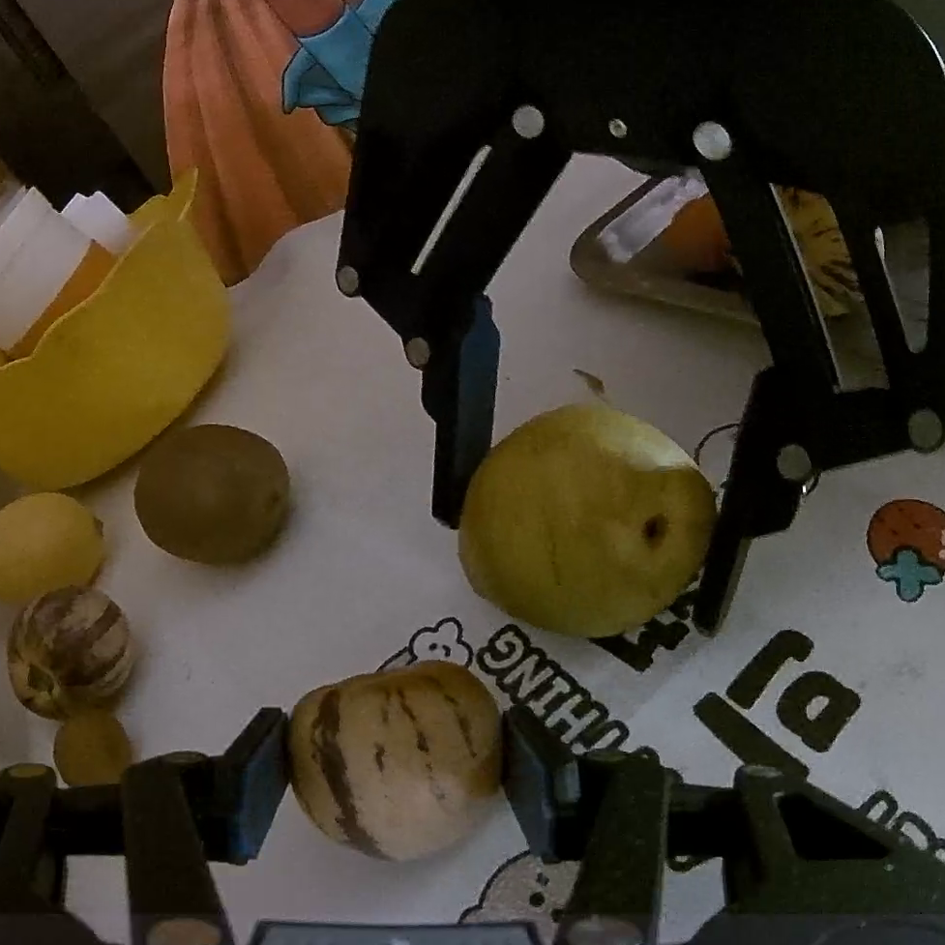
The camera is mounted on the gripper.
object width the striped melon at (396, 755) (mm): 43
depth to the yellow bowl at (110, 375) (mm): 332
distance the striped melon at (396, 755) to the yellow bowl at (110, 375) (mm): 274
